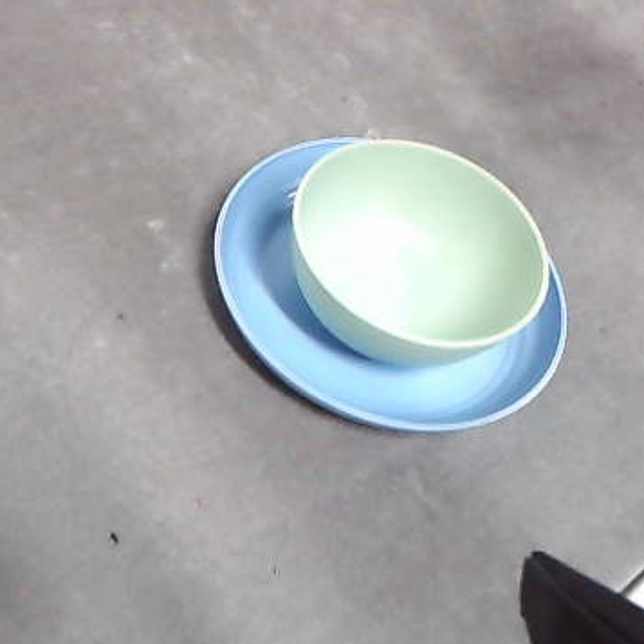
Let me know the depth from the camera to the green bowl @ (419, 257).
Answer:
Depth: 48.5cm.
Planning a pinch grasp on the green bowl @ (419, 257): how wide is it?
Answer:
Looks like 13.2cm.
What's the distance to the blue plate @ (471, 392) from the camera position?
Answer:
That's 43.8cm.
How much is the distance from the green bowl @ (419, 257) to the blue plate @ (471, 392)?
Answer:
roughly 9.4cm
